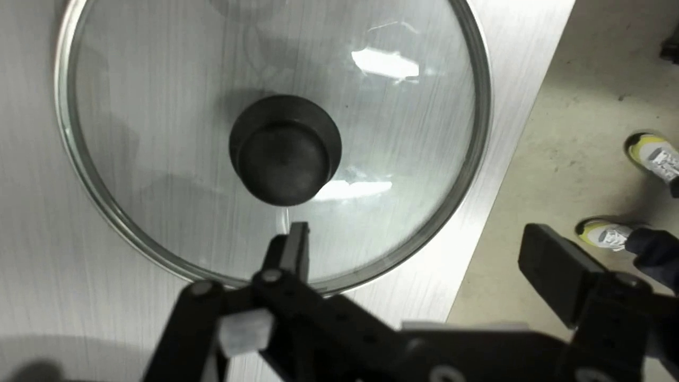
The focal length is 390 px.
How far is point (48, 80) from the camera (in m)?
0.22
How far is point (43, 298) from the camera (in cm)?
28.2
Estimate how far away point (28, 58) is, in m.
0.21
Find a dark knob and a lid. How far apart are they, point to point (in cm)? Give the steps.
Dark knob: at (284, 139), depth ≈ 18.6 cm
Lid: at (171, 69), depth ≈ 22.1 cm
Offset in the image plane ≈ 8.2 cm
Depth offset = 22.1 − 18.6 = 3.5 cm
Distance = √(offset in the image plane² + depth offset²) = √(8.2² + 3.5²) = 8.9 cm
